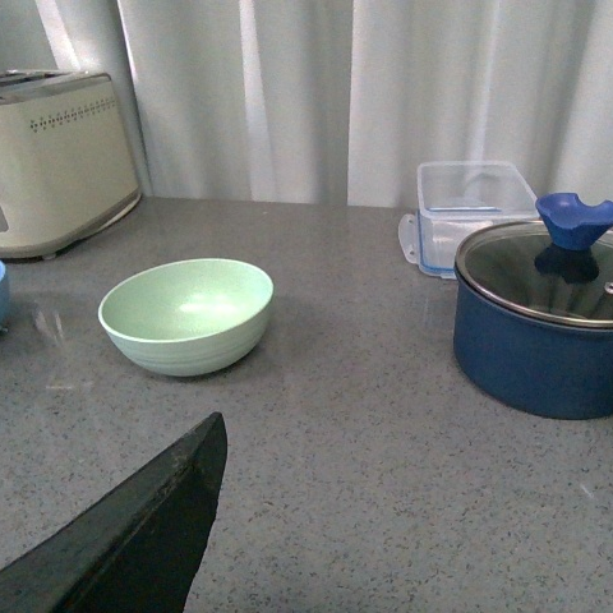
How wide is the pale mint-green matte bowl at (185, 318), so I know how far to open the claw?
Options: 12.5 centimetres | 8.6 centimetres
12.5 centimetres
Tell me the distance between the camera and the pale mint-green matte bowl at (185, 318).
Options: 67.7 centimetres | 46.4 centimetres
46.4 centimetres
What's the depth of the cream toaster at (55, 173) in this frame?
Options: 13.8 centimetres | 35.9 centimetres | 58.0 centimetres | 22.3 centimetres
58.0 centimetres
